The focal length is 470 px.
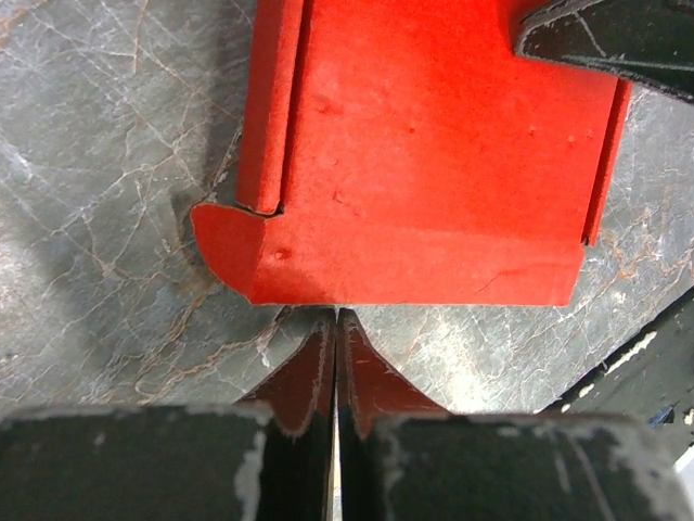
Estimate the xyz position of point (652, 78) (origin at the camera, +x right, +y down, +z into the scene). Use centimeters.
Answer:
(8.0, -4.8, 12.3)

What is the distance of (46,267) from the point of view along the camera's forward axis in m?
0.110

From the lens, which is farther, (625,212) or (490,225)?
(625,212)

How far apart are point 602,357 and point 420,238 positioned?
0.165 meters

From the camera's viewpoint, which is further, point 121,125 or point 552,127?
point 552,127

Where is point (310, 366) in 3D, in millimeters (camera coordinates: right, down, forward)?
(-8, 22, 98)

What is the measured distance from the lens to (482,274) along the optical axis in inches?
5.89

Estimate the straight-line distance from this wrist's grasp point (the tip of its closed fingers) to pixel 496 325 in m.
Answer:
0.080

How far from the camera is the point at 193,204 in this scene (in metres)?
0.124

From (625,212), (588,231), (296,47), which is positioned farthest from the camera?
(625,212)

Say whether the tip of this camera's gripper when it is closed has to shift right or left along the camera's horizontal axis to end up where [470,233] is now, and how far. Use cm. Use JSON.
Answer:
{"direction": "right", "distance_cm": 4.1}

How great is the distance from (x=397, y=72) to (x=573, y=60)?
0.051m

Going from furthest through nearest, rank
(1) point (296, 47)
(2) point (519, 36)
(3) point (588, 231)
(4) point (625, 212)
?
(4) point (625, 212) → (3) point (588, 231) → (2) point (519, 36) → (1) point (296, 47)

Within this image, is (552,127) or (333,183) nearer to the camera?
(333,183)

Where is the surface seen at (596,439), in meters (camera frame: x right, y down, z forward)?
(0.017, 0.012, 0.032)

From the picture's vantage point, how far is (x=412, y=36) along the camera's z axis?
117 millimetres

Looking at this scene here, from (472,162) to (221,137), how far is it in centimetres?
7.0

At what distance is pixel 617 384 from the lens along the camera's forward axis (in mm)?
256

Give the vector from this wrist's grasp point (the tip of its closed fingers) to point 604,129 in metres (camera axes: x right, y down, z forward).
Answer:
(0.090, -0.063, 0.008)

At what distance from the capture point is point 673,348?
0.279 m

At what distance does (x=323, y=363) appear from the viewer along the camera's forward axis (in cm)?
10.1

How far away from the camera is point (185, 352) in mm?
132

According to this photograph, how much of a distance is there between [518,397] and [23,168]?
205 mm

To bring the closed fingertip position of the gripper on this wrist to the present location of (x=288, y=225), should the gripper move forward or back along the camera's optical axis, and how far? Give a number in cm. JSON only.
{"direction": "back", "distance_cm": 3.5}

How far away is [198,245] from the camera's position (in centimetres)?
12.4

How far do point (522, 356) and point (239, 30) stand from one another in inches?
6.74

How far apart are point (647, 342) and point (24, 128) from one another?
29.9 centimetres
